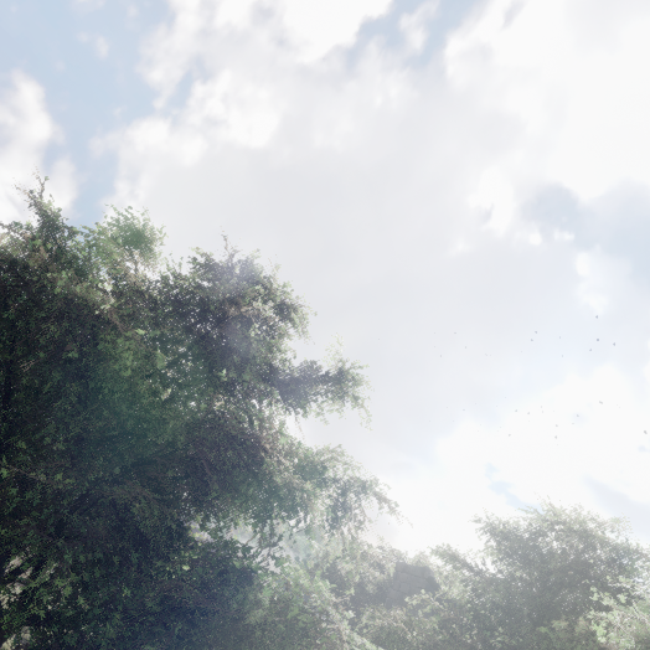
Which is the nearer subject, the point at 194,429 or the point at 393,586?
the point at 194,429

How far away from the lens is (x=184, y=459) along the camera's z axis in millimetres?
4702

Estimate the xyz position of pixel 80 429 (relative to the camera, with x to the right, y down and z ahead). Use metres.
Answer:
(-2.62, 1.11, 4.12)

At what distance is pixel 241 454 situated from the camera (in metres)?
4.41

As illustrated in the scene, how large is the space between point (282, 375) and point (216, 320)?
1708mm

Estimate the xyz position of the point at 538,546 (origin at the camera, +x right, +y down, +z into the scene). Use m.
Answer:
(4.14, 4.32, 8.30)

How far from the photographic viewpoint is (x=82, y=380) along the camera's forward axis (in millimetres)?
4506

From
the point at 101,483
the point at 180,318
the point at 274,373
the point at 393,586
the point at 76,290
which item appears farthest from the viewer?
the point at 393,586

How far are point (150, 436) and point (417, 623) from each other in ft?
25.3

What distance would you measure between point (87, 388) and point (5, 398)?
3.84 ft

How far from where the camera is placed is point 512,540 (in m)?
8.03

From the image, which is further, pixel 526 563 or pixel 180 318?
pixel 526 563

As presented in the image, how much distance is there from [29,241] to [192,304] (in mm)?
2325

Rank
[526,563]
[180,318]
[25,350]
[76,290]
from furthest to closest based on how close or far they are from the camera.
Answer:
1. [526,563]
2. [180,318]
3. [25,350]
4. [76,290]

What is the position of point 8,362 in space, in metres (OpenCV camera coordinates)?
(-3.88, 0.46, 4.63)

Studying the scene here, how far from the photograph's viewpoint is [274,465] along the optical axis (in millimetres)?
4425

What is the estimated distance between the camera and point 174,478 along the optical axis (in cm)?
428

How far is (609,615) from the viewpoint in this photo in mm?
3594

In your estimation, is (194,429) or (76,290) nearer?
(76,290)

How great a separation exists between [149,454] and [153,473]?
35 centimetres

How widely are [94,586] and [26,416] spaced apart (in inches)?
91.3

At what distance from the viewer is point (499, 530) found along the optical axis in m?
8.08

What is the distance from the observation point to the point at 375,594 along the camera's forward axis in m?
20.8
